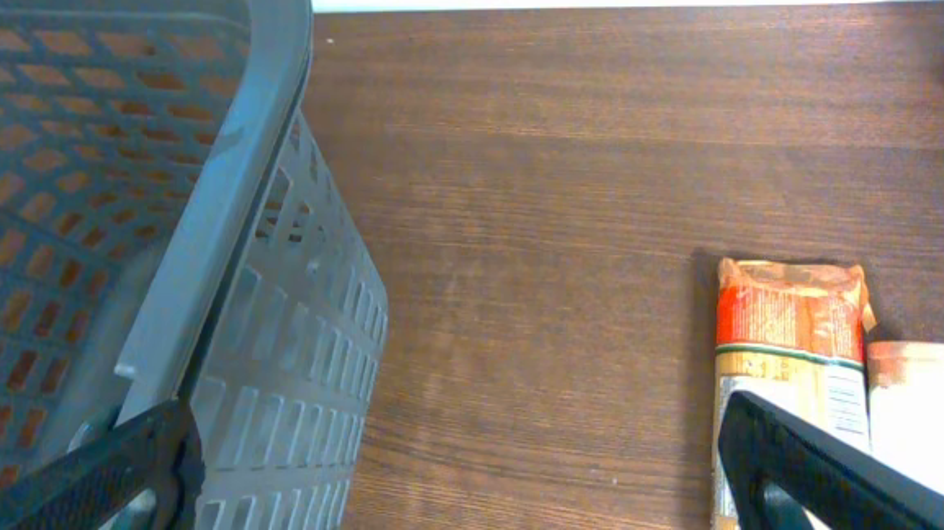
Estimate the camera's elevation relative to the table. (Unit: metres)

The camera is at 0.389 meters.

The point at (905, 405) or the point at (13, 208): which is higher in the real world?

The point at (13, 208) is higher.

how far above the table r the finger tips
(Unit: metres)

The drop is 0.290 meters.

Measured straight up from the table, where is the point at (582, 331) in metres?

It's 0.000 meters up.

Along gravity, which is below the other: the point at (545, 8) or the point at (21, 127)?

It's the point at (545, 8).

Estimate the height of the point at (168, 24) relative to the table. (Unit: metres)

It's 0.244 meters up.

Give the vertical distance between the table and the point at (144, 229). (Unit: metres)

It's 0.044 meters up.

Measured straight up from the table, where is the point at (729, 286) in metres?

Its height is 0.024 meters.

